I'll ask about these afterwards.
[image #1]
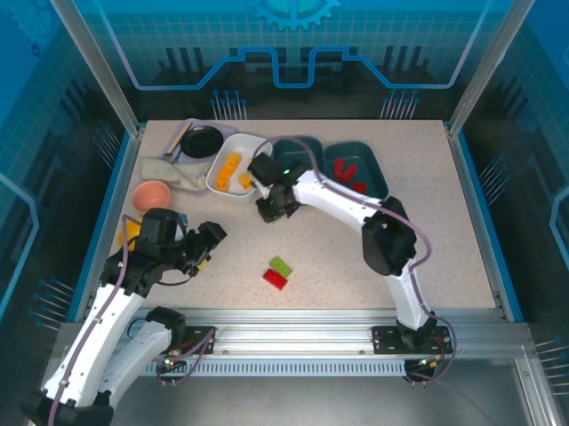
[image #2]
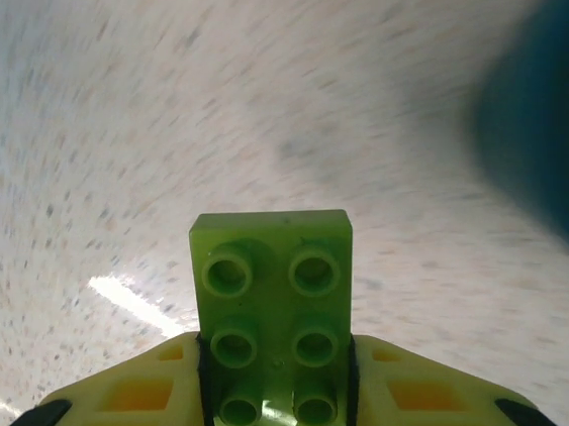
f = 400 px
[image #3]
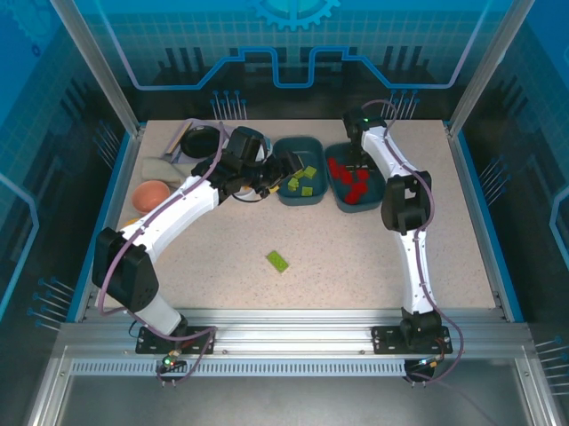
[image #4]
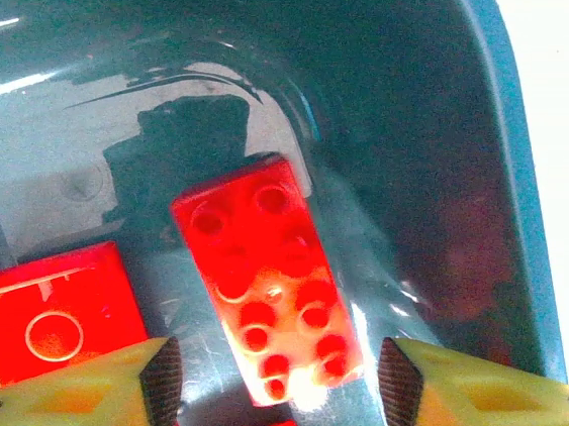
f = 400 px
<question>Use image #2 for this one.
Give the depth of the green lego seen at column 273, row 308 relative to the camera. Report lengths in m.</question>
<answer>0.078</answer>
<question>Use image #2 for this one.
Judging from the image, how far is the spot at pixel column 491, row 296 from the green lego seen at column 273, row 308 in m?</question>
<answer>0.141</answer>
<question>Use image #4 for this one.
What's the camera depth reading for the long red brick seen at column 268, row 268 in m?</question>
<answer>0.104</answer>
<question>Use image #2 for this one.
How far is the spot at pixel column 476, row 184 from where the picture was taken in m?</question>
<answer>0.173</answer>
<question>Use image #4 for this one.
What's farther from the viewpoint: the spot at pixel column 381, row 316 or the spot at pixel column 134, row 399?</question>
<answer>spot at pixel column 381, row 316</answer>
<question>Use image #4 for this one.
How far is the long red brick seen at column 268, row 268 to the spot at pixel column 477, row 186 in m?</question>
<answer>0.054</answer>
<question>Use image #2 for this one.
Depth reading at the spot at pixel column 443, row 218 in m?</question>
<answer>0.176</answer>
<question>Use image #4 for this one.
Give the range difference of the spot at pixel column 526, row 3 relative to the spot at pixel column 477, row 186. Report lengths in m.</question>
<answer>0.055</answer>
